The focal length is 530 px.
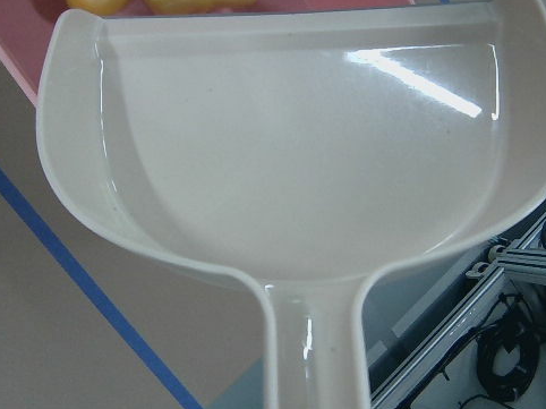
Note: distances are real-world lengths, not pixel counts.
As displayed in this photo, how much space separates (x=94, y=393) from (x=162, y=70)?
246 mm

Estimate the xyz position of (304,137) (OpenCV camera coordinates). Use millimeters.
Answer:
(14, -31, 242)

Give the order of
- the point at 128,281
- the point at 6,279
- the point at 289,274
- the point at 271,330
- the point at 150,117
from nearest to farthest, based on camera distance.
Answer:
the point at 271,330 < the point at 289,274 < the point at 150,117 < the point at 6,279 < the point at 128,281

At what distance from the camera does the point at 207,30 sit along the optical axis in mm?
254

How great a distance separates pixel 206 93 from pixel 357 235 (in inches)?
3.87

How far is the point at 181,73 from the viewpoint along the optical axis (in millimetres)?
252

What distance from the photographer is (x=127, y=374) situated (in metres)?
0.386

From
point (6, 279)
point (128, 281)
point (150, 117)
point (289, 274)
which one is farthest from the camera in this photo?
point (128, 281)

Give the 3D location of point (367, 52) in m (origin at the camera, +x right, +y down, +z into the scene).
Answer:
(0.046, -0.073, 0.252)

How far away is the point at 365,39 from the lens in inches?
9.87

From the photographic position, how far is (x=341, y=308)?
0.469 ft

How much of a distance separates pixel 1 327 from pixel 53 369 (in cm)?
4.5

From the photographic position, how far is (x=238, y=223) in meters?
0.226

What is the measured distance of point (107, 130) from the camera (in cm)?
23.4

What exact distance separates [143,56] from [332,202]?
115 millimetres

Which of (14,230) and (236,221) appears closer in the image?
(236,221)

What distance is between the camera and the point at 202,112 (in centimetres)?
24.7

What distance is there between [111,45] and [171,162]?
66mm

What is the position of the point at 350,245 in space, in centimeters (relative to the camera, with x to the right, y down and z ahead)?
(3.2, 1.7, 22.0)

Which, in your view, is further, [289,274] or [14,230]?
[14,230]

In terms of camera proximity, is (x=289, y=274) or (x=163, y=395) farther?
(x=163, y=395)

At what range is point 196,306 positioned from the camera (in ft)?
1.323

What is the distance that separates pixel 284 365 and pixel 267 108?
5.46 inches
